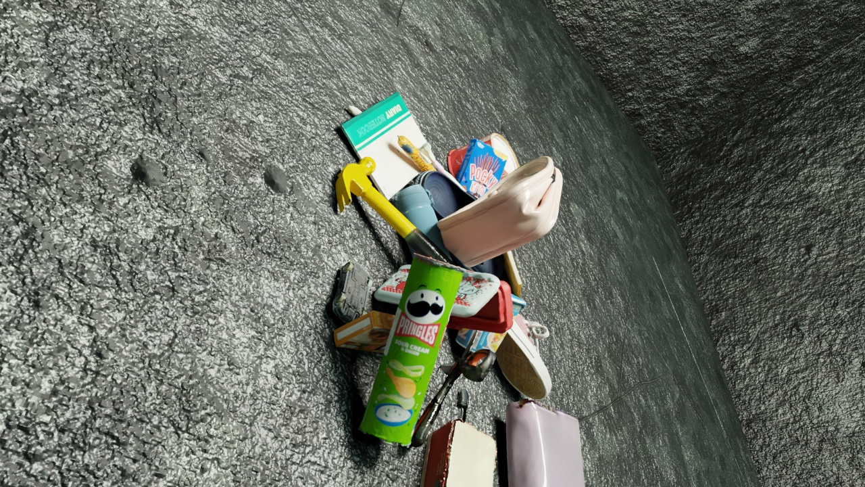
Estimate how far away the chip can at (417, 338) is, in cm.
79.0
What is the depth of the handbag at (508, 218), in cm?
104.8
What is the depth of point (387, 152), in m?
1.118
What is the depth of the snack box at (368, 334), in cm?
86.5
